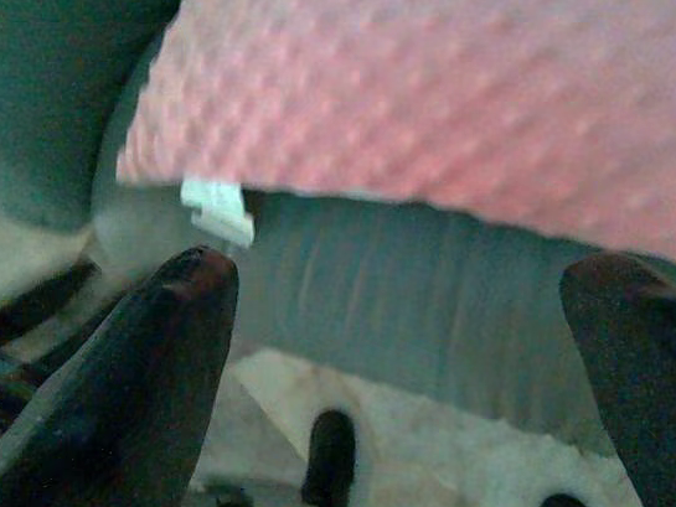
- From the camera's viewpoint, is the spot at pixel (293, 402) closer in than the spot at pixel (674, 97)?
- No
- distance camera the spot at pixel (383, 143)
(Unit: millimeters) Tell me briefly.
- Close to 207 mm.
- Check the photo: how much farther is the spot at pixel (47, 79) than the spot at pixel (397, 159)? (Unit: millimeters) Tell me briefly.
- Estimated 162 mm.
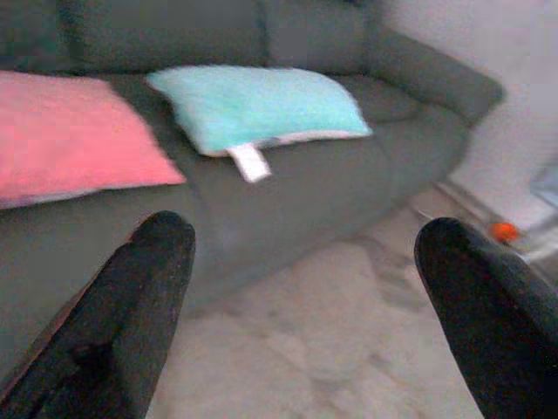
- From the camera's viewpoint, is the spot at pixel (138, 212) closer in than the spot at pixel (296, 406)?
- Yes
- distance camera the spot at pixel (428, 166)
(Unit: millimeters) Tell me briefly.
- Close to 1016 mm.
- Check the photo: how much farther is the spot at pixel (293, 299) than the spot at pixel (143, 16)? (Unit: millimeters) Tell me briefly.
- Estimated 193 mm.
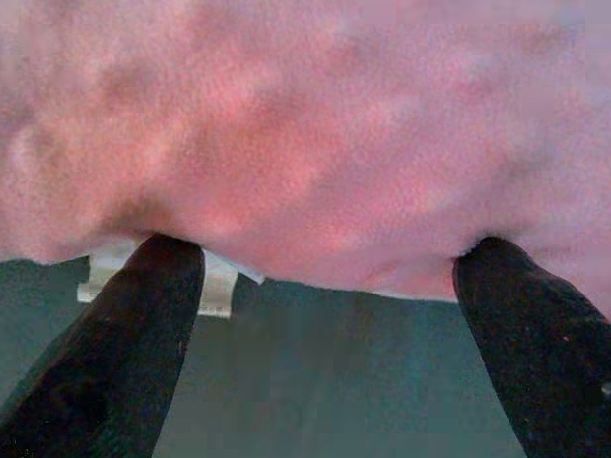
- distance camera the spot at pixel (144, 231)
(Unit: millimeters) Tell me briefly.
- Close to 81 mm.
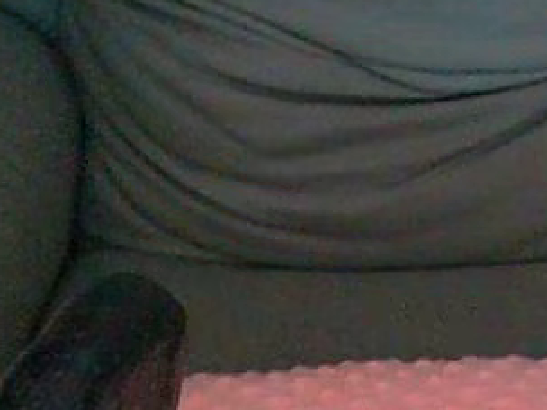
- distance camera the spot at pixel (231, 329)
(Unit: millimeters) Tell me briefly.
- Close to 522 mm.
